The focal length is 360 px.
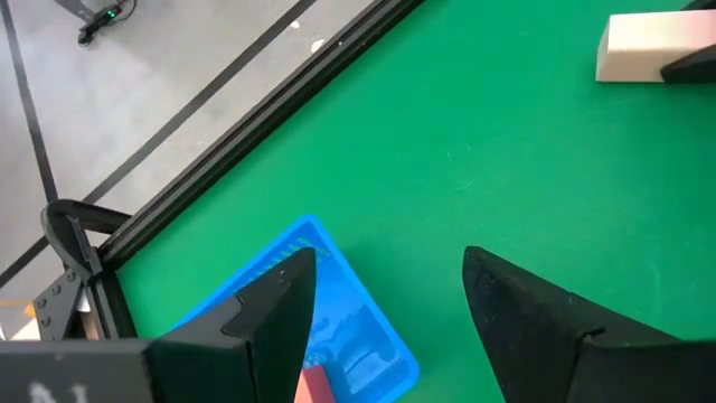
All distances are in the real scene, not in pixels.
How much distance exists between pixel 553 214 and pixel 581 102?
0.08m

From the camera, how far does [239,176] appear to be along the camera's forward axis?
0.32 m

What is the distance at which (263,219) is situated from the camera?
304mm

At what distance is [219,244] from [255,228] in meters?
0.04

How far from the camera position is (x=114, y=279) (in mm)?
339

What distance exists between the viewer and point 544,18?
0.27 m

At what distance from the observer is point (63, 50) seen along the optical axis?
206.3 centimetres

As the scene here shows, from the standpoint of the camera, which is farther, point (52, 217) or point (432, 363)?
point (52, 217)

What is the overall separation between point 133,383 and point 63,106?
251.0cm

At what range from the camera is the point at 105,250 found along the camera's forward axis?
33.9cm

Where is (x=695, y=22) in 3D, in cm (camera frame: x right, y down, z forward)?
(18.4, -10.0, 19.8)

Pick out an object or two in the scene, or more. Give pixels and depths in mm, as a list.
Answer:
- red block (316, 385): 231 mm

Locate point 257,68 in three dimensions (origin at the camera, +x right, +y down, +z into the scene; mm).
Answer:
(-429, -567, 1501)

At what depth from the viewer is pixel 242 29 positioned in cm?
159.7

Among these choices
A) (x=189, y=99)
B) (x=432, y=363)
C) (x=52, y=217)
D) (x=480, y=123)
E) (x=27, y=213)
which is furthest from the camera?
(x=27, y=213)

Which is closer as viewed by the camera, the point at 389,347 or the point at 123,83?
the point at 389,347

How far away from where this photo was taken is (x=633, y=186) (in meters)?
0.22

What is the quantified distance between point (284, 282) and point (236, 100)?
1574 millimetres
